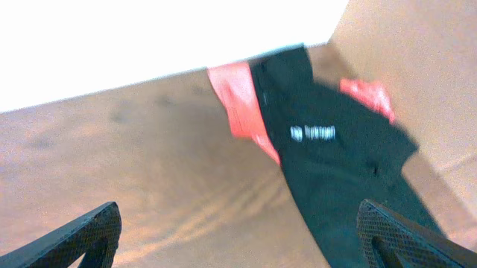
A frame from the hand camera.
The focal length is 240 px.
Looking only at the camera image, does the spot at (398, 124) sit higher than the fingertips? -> Yes.
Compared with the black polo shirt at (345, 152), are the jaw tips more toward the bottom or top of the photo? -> Bottom.
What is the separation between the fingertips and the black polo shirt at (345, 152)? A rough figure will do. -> Roughly 41cm.
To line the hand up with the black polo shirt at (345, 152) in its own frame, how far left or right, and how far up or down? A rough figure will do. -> Right: 20cm, down: 15cm.
